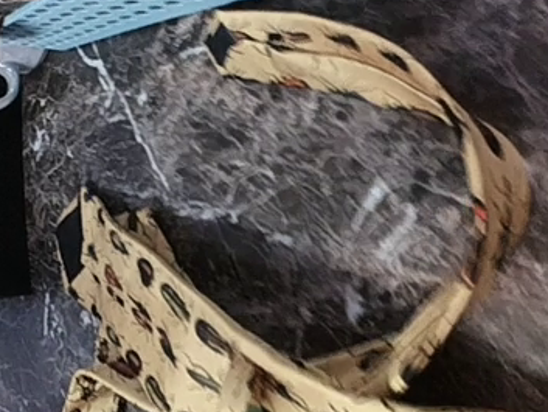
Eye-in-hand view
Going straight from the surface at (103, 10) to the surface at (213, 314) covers one hundred seventy-two millimetres.
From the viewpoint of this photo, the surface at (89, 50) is three hundred sixty millimetres away.
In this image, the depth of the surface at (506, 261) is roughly one hundred sixty-eight millimetres.
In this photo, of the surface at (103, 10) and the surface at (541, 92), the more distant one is the surface at (103, 10).
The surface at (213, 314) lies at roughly two hundred ten millimetres from the camera.
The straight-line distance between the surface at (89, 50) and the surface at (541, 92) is three hundred nine millimetres.
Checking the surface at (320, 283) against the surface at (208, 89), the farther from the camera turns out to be the surface at (208, 89).
